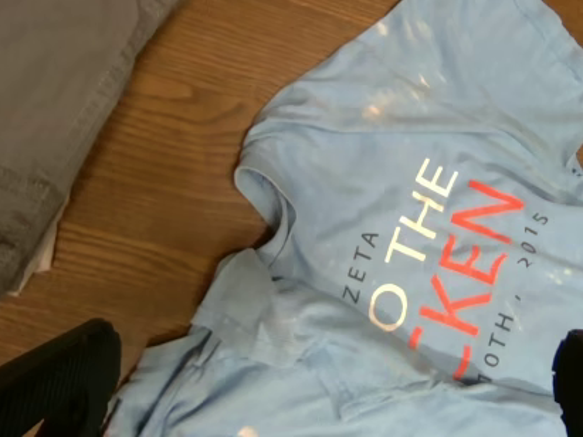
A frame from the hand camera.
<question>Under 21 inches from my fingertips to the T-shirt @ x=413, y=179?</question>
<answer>yes</answer>
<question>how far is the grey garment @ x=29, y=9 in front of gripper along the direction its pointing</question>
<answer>8.3 inches</answer>
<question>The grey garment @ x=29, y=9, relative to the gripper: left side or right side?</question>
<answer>left</answer>
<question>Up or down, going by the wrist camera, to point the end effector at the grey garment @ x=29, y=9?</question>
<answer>up</answer>
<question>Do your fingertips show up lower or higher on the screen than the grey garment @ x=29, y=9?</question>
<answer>lower</answer>
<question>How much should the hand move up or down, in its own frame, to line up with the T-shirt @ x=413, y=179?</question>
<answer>3.7 inches down</answer>
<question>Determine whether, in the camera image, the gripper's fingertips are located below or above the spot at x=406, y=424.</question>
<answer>above</answer>
